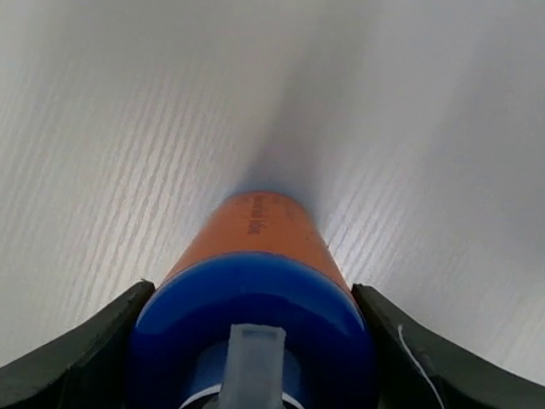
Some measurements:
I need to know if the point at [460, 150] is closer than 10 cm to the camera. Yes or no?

no

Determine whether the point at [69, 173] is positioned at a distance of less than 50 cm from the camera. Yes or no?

yes

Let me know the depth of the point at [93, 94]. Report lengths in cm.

Depth: 23 cm.

